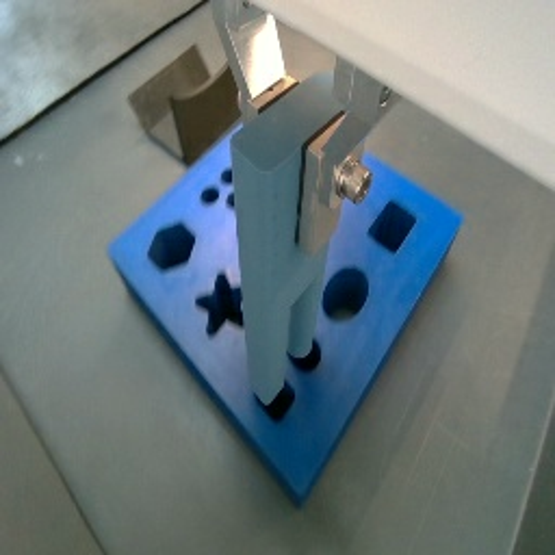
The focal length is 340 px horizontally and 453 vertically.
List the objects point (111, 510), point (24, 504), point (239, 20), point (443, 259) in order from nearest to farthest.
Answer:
point (239, 20)
point (24, 504)
point (111, 510)
point (443, 259)

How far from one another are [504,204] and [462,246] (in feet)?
0.235

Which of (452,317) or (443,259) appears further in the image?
(452,317)

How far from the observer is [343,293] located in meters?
0.305

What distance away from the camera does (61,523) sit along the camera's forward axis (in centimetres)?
23.5

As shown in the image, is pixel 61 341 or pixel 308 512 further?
pixel 61 341

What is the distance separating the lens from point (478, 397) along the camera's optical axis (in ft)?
0.913

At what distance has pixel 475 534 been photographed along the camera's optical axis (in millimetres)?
236

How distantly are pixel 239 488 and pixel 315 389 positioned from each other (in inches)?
3.36

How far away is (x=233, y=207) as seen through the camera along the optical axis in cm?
33.1

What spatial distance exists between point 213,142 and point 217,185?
0.418 ft

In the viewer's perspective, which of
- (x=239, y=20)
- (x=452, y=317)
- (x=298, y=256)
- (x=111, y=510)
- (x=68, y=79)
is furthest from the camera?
(x=68, y=79)

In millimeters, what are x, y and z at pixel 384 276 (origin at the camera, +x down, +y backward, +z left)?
(-2, -276, -93)

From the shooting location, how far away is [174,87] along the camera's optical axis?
46.1 cm

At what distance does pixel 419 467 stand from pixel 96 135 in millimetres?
478

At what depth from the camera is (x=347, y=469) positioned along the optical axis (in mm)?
260

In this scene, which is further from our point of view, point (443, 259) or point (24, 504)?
point (443, 259)

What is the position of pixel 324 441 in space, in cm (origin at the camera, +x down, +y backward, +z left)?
(7.9, -22.2, -3.5)

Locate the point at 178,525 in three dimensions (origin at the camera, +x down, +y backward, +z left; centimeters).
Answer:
(13.6, -24.8, 6.8)

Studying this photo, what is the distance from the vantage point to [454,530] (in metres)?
0.238

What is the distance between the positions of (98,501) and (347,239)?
25.4cm

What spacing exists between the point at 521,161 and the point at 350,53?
0.123ft

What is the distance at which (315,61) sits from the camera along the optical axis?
0.511 metres
